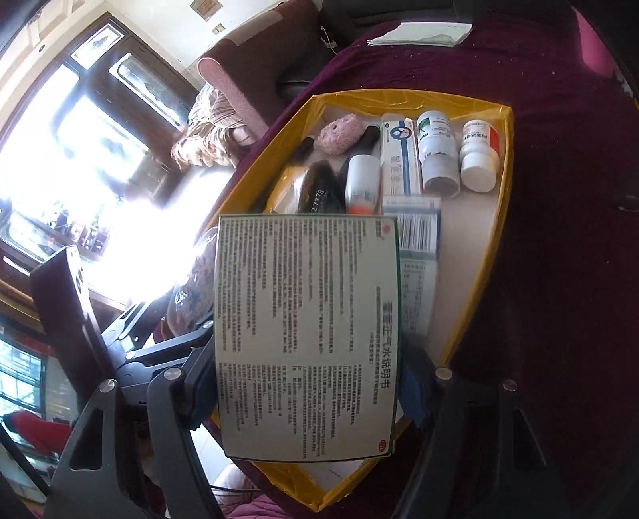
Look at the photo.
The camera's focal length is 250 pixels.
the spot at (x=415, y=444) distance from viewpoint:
0.111 m
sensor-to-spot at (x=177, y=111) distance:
2.250 m
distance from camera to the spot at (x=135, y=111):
1.814 m
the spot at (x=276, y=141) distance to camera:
0.254 m
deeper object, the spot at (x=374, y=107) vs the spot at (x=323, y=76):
The spot at (x=323, y=76)
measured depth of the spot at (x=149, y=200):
2.456 m
